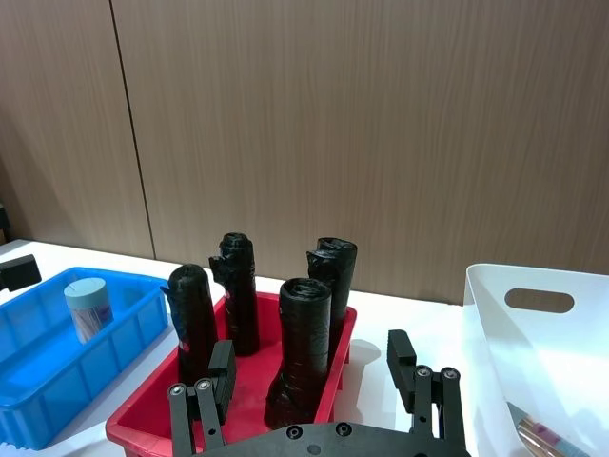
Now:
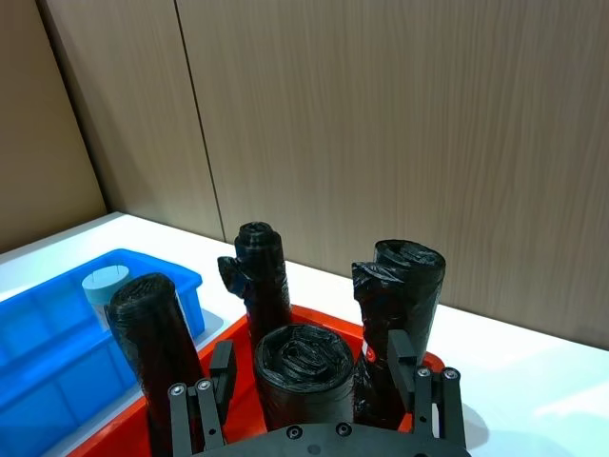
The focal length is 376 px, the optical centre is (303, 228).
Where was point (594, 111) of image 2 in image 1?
[419, 165]
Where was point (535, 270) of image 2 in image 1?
[396, 258]
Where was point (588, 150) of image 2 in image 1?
[418, 186]
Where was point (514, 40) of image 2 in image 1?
[377, 122]
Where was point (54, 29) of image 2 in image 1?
out of view
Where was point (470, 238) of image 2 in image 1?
[357, 241]
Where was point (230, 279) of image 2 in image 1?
[218, 271]
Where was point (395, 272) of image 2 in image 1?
[333, 253]
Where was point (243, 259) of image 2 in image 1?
[228, 256]
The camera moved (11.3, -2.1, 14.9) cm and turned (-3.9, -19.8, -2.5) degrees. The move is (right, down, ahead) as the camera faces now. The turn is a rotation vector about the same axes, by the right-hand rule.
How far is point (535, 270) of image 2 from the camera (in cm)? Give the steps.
Match in image 1: (396, 258)
Lens distortion: small
With the camera's turn undone = (396, 258) rotated by (3.9, 19.8, 2.5) degrees = (552, 243)
Disparity in y = 243 − 270 = -27 px
Pixels from centre = 243 − 228 = 15 px
Depth = (focal length × move down − pixels from centre × move ahead) / disparity = (376 × (-2.1) − 15 × 14.9) / (-27) = (-789.6 − 223.5) / (-27) = -1013.1 / (-27) = 37.5 cm
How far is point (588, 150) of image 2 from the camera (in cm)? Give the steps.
Match in image 1: (418, 186)
Lens distortion: small
With the camera's turn undone = (418, 186) rotated by (3.9, 19.8, 2.5) degrees = (590, 158)
Disparity in y = 158 − 150 = 8 px, too small to triangulate
Depth ≈ 30.4 cm
